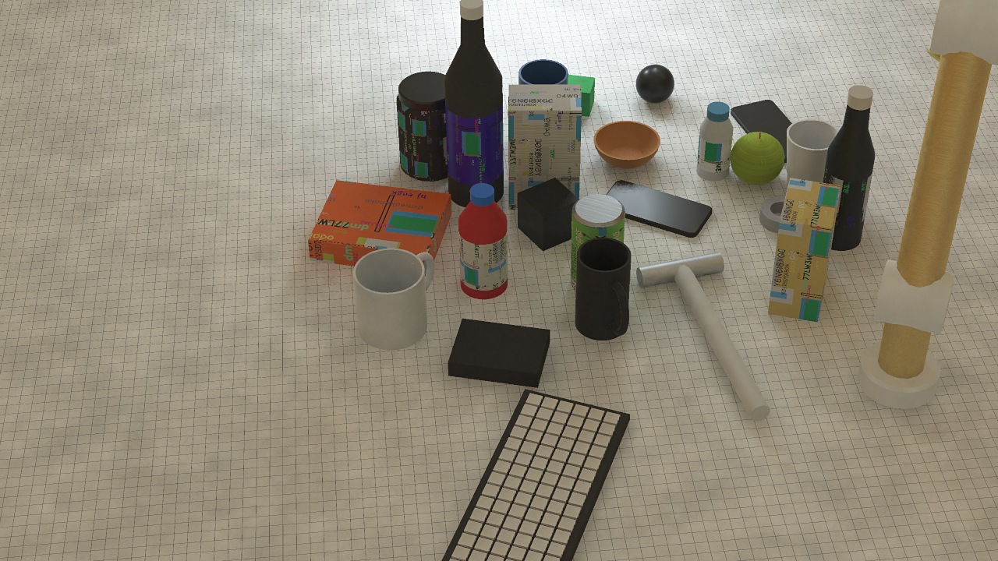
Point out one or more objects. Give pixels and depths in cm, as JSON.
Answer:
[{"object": "keyboard", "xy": [540, 482], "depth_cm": 188.0}, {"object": "bowl", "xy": [626, 143], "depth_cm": 237.8}]

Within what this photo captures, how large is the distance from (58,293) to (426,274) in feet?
1.56

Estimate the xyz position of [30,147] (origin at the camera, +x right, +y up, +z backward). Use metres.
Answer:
(-0.669, 0.190, -2.397)

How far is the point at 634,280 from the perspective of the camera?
7.098 feet

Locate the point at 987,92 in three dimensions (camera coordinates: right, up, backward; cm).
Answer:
(72.2, 27.8, -247.8)

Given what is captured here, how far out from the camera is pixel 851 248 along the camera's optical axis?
2205 millimetres

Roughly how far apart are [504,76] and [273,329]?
0.63 metres

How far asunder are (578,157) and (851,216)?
1.190ft

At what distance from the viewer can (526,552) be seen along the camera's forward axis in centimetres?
180.3

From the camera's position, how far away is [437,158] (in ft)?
7.53

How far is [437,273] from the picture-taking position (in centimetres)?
217.7

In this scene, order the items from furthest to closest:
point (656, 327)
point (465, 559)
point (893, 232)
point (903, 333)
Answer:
point (893, 232) → point (656, 327) → point (903, 333) → point (465, 559)

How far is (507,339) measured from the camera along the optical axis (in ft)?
6.71

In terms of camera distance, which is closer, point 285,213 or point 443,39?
point 285,213

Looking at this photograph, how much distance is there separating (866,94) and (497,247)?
0.49 meters

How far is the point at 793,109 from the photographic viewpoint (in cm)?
245.0

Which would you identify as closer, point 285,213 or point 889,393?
point 889,393

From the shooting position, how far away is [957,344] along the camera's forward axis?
81.29 inches
